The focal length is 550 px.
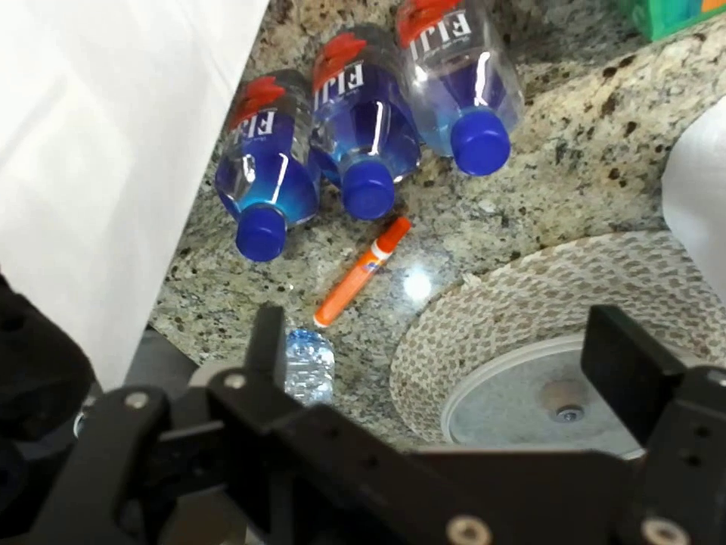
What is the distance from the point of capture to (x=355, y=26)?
42.2 cm

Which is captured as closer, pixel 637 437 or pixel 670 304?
pixel 637 437

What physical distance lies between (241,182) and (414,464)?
11.80 inches

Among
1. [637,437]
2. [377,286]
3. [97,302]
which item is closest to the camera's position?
[637,437]

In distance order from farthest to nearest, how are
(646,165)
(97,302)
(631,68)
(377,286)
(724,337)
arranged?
(724,337), (377,286), (646,165), (631,68), (97,302)

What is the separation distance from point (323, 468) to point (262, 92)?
377 mm

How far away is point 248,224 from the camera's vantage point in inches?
13.27

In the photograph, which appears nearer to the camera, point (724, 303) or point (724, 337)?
point (724, 303)

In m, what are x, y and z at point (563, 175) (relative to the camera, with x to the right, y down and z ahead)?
(0.137, -0.067, 0.390)

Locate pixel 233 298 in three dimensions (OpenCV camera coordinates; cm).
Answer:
(-11.1, 2.2, 46.9)

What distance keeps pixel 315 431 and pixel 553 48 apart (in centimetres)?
40.6

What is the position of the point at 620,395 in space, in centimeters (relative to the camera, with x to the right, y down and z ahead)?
(6.5, 3.1, 14.5)

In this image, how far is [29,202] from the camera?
157 mm

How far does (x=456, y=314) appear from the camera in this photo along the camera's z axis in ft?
1.583

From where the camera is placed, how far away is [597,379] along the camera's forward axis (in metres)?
0.157

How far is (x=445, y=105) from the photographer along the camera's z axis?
321mm

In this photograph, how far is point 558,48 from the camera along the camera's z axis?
0.414 meters

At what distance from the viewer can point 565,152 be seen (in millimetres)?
377

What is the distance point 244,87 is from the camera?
439mm

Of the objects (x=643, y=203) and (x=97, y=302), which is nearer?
(x=97, y=302)

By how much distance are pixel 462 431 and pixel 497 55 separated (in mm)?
398

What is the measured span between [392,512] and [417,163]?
0.302 meters

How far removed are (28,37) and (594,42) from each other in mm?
360
